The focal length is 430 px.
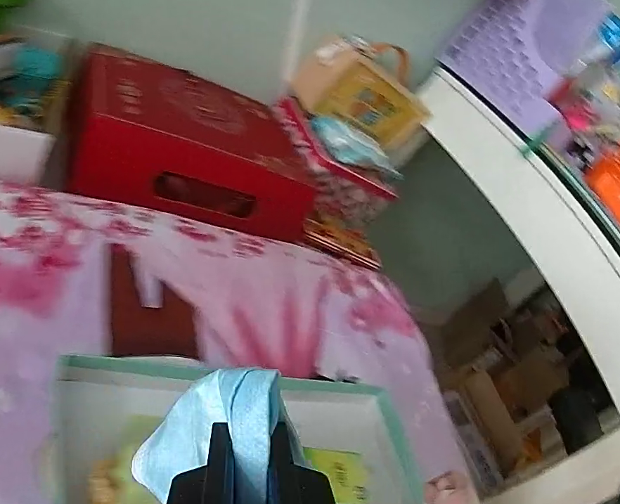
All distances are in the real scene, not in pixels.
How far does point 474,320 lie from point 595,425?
72.3 cm

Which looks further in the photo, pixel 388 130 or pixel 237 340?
pixel 388 130

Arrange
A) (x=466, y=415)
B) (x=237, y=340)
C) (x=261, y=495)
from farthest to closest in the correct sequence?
(x=466, y=415)
(x=237, y=340)
(x=261, y=495)

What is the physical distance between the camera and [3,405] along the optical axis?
0.648 feet

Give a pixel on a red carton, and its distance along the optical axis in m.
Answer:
[189, 137], 0.481 m

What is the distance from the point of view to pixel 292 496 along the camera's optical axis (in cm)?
8.0

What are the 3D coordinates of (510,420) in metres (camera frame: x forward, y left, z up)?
(0.721, -0.397, -0.300)

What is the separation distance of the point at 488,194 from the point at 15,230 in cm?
64.2

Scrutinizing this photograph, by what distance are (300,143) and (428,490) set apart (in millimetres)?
531

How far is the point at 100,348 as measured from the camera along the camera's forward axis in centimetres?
27.4

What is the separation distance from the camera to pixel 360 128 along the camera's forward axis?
754 millimetres

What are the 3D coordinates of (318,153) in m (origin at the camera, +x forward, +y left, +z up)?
(0.658, -0.015, 0.152)

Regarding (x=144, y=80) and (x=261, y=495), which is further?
(x=144, y=80)

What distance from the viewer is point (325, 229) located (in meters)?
0.710

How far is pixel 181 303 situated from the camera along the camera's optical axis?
0.350 meters

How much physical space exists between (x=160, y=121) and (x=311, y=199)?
0.240 metres

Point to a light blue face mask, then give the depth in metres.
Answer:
(238, 424), 0.098 metres

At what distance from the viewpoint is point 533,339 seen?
167.2 centimetres

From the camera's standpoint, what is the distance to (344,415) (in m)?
0.376
